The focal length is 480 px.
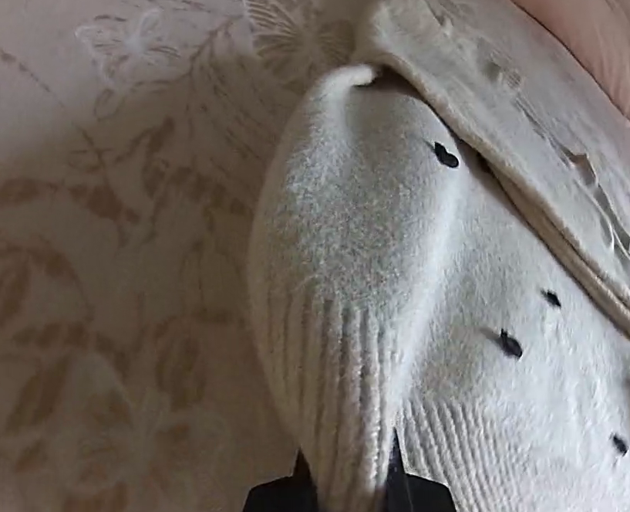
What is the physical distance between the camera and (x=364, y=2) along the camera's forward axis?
1.385 feet

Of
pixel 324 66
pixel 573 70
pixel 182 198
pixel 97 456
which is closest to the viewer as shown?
pixel 97 456

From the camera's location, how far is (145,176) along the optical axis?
217 millimetres

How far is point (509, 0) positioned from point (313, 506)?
1003mm

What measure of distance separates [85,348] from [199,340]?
50 millimetres

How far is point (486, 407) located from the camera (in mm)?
246

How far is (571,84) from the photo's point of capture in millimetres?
763

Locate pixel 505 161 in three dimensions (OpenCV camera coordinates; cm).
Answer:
(15.7, -8.3, 37.0)

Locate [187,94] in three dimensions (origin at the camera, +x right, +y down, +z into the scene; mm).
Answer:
(-72, -93, 252)

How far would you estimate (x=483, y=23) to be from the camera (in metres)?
0.614

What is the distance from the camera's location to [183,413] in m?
0.181

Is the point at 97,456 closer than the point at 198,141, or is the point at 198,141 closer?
the point at 97,456

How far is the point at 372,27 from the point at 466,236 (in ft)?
0.647

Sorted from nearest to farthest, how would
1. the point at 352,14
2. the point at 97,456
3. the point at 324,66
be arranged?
1. the point at 97,456
2. the point at 324,66
3. the point at 352,14

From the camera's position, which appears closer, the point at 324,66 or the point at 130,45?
the point at 130,45

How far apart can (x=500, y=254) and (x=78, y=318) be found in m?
0.275

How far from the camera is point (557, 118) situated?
0.614m

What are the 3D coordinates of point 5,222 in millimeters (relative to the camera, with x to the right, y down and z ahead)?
(-131, -19, 170)

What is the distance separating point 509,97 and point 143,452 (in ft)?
1.715

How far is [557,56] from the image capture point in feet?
2.650

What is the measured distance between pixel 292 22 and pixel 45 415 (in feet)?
1.037

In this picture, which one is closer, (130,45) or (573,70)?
(130,45)

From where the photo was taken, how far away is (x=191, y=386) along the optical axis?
0.187m
